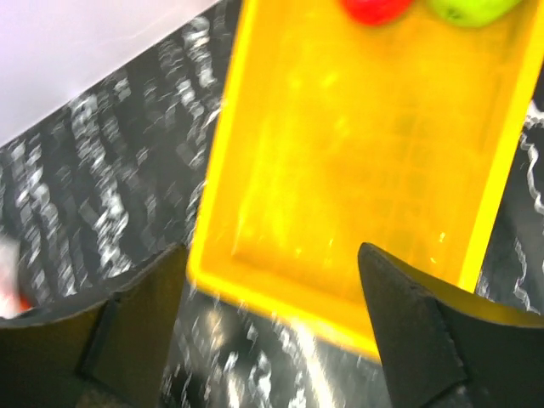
**Question:** With the gripper at the image centre, which of its sides is more likely to bump the bright red fruit at (369, 12), right or left?
(A) left (B) right
**Answer:** (B) right

**Question:** If this picture were rotated 180 degrees, would the bright red fruit at (369, 12) end up to the right or left of the lime green fruit at (467, 13)?
(A) left (B) right
**Answer:** (B) right

